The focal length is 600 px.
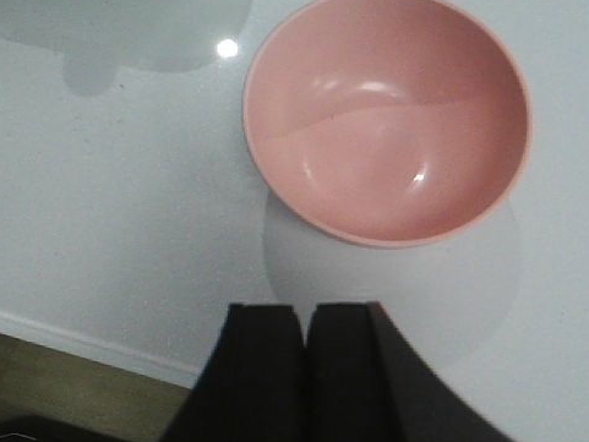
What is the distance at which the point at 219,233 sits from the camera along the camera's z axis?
12.71 inches

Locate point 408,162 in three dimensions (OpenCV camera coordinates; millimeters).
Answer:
(62, -32, 325)

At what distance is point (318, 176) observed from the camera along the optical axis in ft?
1.070

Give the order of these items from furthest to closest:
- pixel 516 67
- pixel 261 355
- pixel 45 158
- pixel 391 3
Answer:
pixel 45 158 → pixel 391 3 → pixel 516 67 → pixel 261 355

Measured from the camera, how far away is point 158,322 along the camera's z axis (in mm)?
307

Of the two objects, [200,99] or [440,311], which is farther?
[200,99]

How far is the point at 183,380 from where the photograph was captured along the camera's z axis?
0.981ft

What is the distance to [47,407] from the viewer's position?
998 millimetres

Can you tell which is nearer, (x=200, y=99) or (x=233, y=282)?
(x=233, y=282)

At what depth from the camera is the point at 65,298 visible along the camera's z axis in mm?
310

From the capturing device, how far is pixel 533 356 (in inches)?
12.02

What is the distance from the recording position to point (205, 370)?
0.093 metres

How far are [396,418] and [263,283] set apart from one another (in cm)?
23.7

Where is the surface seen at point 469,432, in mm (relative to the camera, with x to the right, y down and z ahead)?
(22, 26, 77)

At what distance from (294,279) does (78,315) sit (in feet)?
0.360

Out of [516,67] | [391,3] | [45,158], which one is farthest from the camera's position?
[45,158]

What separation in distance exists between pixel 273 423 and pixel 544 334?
0.262 m

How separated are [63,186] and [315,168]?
0.449ft

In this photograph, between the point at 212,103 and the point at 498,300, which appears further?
the point at 212,103

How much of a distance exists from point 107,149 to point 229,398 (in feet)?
0.900

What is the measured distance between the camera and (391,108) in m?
0.332

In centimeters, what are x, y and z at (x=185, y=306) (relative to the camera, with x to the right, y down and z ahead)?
(-5.5, 4.3, 31.0)

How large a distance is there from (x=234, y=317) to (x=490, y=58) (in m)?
0.240
